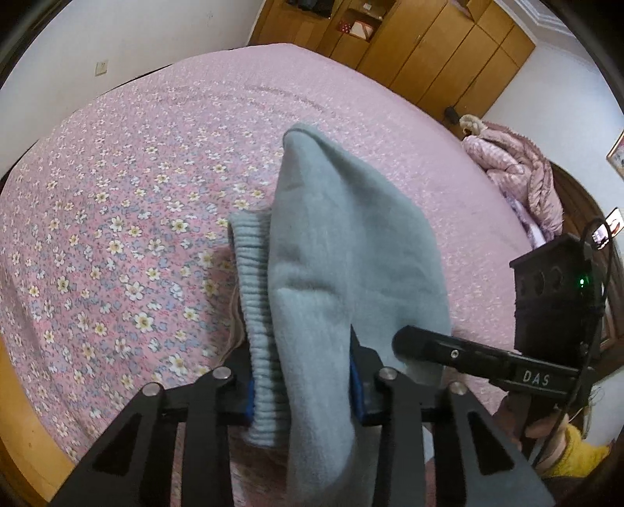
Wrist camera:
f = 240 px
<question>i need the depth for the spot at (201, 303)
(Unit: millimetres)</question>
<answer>144 mm</answer>
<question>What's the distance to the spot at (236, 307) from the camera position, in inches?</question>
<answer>6 in</answer>
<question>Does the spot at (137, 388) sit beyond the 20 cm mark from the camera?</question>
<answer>no</answer>
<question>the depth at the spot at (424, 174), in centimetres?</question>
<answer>41 cm</answer>
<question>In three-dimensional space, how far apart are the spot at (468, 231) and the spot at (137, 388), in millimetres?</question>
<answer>515 mm</answer>
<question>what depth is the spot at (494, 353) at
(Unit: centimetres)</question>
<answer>11 cm</answer>
